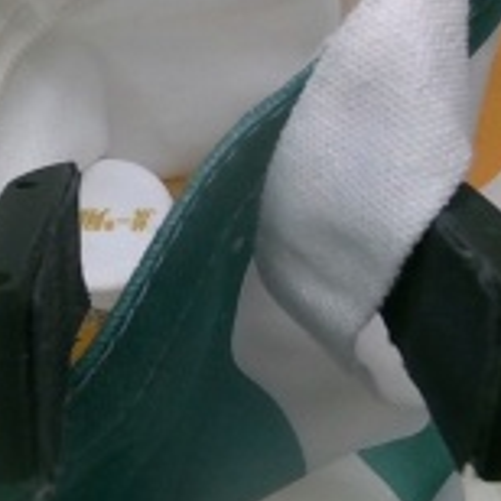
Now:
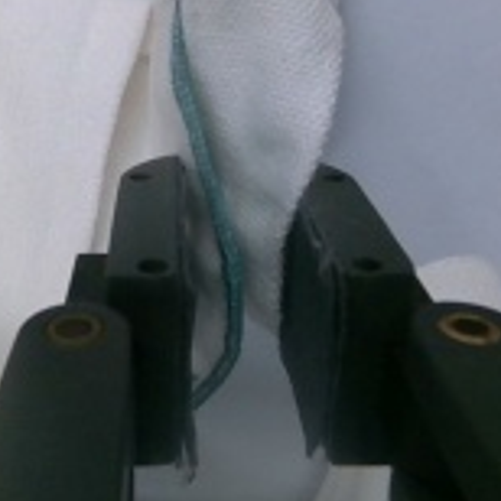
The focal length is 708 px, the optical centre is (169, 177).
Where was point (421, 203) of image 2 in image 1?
out of view
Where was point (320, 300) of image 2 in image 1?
on the gripper
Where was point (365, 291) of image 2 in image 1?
on the gripper
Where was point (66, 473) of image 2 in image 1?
on the gripper
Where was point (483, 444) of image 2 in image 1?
on the gripper
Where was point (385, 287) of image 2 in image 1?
on the gripper
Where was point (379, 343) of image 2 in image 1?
on the gripper
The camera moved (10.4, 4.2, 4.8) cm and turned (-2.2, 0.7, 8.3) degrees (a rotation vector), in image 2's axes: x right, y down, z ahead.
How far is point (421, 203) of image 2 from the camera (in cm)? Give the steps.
In image 1: out of view, so can't triangulate
Depth ≈ 22.6 cm
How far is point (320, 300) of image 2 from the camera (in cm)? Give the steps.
In image 1: it moves with the camera, so can't triangulate
Depth ≈ 8.3 cm
